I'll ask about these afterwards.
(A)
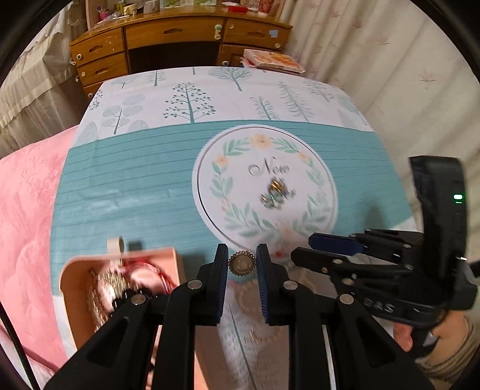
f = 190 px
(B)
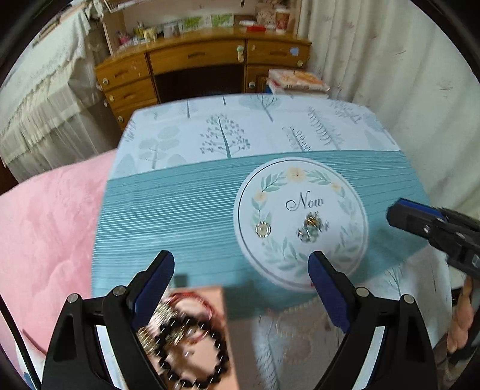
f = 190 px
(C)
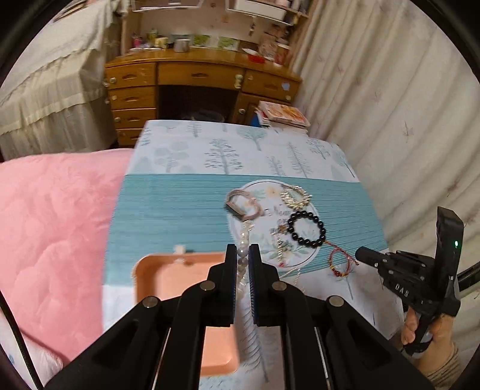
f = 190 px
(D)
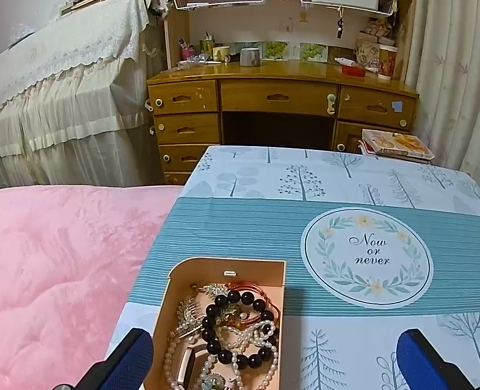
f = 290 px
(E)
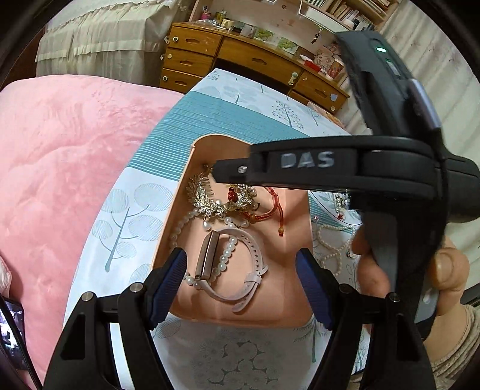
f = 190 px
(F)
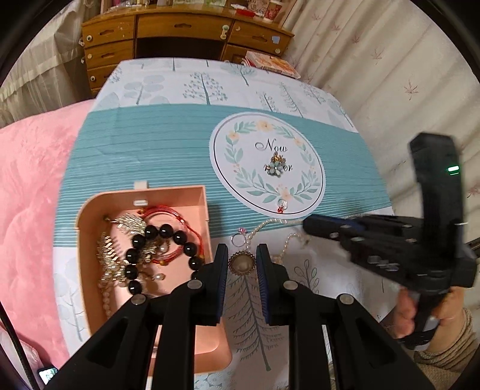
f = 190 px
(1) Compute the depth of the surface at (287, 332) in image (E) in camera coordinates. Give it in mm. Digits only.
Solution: 150
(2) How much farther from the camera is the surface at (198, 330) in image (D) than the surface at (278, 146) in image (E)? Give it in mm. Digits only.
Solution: 215
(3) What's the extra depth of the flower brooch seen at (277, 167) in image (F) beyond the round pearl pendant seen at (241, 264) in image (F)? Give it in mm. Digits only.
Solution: 139
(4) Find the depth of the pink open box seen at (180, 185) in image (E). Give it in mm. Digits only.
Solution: 146
